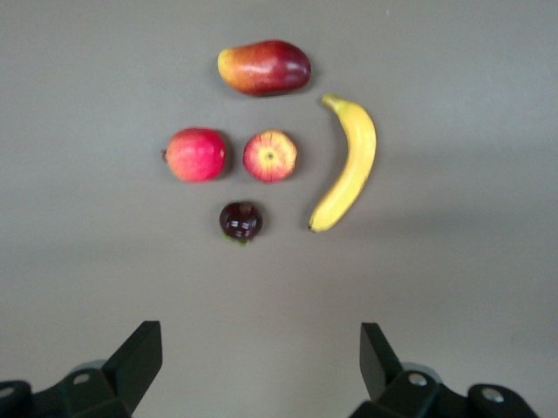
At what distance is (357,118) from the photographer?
17.58 inches

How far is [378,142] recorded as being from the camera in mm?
486

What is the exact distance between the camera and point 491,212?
0.496m

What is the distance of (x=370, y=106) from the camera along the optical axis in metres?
0.476

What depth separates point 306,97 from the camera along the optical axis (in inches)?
18.83

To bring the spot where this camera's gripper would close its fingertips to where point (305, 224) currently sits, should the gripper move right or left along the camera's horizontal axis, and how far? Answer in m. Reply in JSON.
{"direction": "right", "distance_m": 0.047}

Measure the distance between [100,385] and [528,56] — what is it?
22.95 inches

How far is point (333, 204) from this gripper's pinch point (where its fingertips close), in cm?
32.7

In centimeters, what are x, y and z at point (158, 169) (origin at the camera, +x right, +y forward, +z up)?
(-18.8, 51.2, 6.6)

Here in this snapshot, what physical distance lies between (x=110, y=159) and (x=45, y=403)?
0.475 meters

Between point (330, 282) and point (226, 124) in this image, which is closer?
point (226, 124)

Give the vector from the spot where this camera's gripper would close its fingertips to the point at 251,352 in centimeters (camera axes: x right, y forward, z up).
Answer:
(-4.1, 40.6, -17.4)

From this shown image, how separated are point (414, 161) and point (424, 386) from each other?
434 millimetres

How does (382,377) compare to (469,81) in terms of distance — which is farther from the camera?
(469,81)

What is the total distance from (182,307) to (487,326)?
49.5 centimetres

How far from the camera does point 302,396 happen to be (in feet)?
1.914

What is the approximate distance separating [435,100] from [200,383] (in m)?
0.592

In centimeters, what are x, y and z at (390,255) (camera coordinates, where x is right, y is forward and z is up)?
(16.7, 52.0, -6.6)

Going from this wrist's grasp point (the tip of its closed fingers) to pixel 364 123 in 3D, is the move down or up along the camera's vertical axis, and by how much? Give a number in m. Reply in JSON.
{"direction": "up", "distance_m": 0.181}

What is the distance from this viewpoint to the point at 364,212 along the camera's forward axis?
0.509m

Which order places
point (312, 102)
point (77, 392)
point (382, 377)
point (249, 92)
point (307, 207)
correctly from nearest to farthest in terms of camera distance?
point (77, 392) → point (382, 377) → point (249, 92) → point (312, 102) → point (307, 207)

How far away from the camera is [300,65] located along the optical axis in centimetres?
42.4

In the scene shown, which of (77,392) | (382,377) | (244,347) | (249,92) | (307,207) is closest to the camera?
(77,392)

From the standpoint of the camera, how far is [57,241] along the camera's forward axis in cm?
54.6

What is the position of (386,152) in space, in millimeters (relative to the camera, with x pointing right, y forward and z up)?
(152, 488, 87)

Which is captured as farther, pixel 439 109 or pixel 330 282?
pixel 330 282

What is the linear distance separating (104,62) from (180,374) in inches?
20.35
